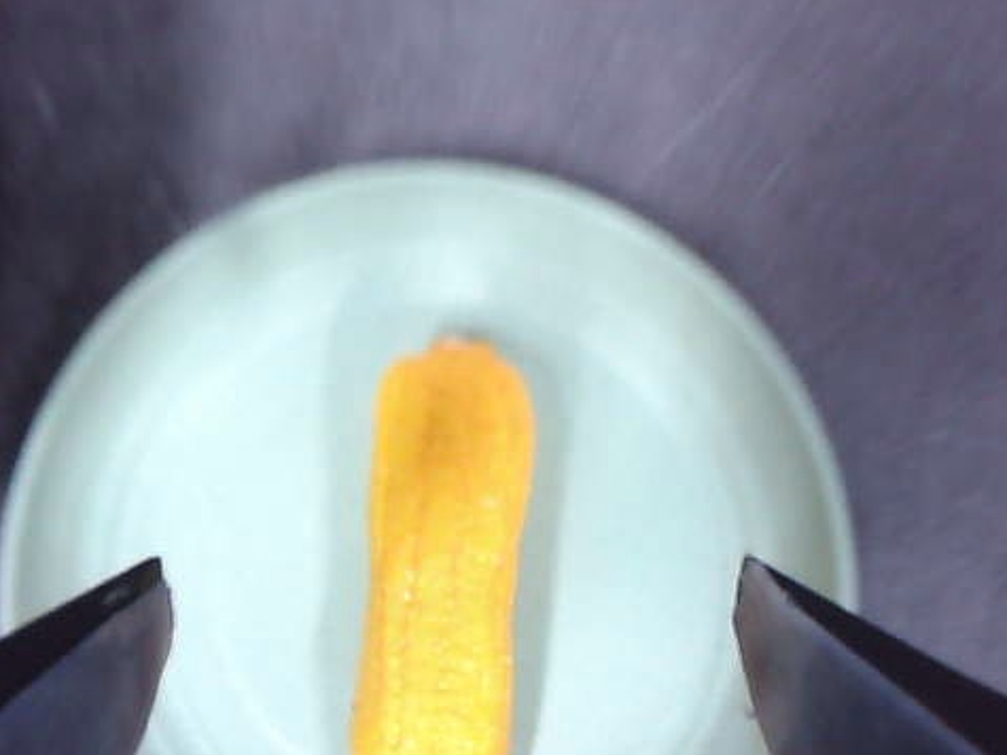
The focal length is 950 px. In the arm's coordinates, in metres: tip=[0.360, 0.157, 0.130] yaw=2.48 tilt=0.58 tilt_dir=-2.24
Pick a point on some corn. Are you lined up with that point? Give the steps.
Corn: pixel (444, 613)
Spot straight below the gripper: (449, 590)
Offset right in the image ≈ -0.001 m
Offset up in the image ≈ -0.006 m
Image right, in the arm's axes = (cos(yaw), sin(yaw)) = (cos(2.48), sin(2.48)) = (-0.789, 0.614)
Image up, in the arm's axes = (-sin(yaw), cos(yaw)) = (-0.614, -0.789)
Move = offset right * image right + offset up * image up = -0.001 * (-0.789, 0.614) + (-0.006) * (-0.614, -0.789) = (0.004, 0.004) m
Goal = tip + move = (0.360, 0.157) + (0.004, 0.004) = (0.364, 0.161) m
Distance to move = sqrt(0.004^2 + 0.004^2) = 0.006 m
Lined up (within 0.02 m)? 0.006 < 0.02, so yes
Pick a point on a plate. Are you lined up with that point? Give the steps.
Plate: pixel (694, 444)
Spot straight below the gripper: (449, 590)
Offset right in the image ≈ 0.062 m
Offset up in the image ≈ 0.037 m
Image right, in the arm's axes = (cos(yaw), sin(yaw)) = (cos(2.48), sin(2.48)) = (-0.789, 0.614)
Image up, in the arm's axes = (-sin(yaw), cos(yaw)) = (-0.614, -0.789)
Move = offset right * image right + offset up * image up = 0.062 * (-0.789, 0.614) + 0.037 * (-0.614, -0.789) = (-0.072, 0.009) m
Goal = tip + move = (0.360, 0.157) + (-0.072, 0.009) = (0.288, 0.166) m
Distance to move = sqrt((-0.072)^2 + 0.009^2) = 0.073 m
Lined up (within 0.02 m)? 0.073 >= 0.02, so no
